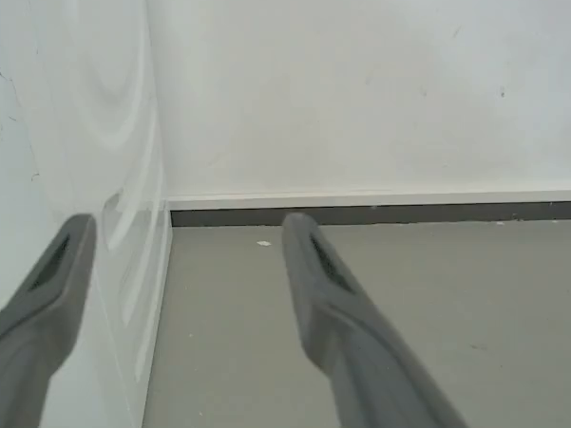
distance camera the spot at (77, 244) 9.1 centimeters
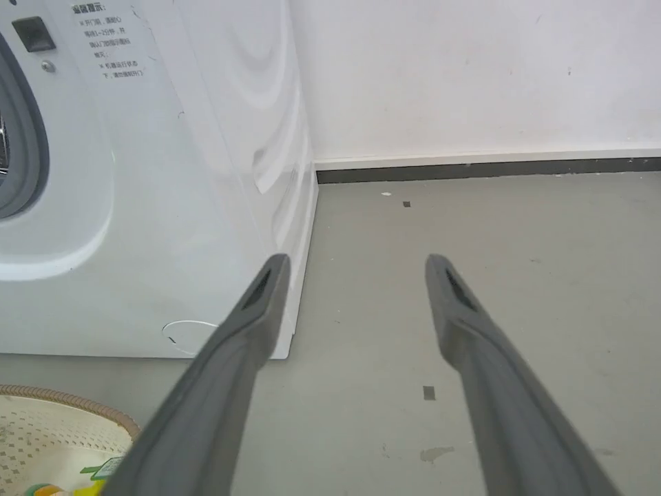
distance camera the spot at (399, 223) 76.2 centimeters
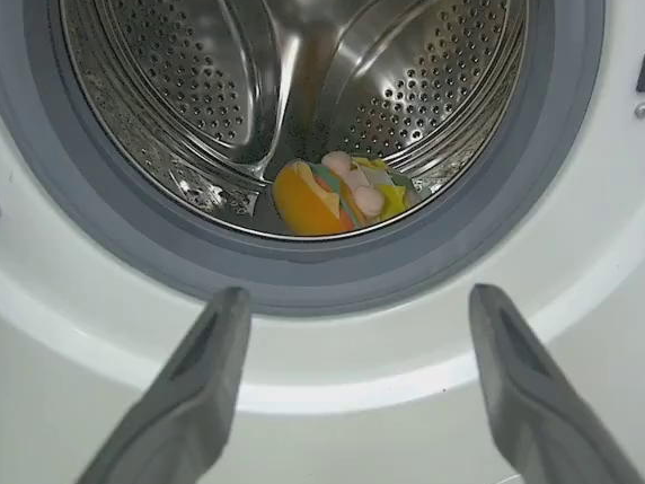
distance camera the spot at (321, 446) 44.4 centimeters
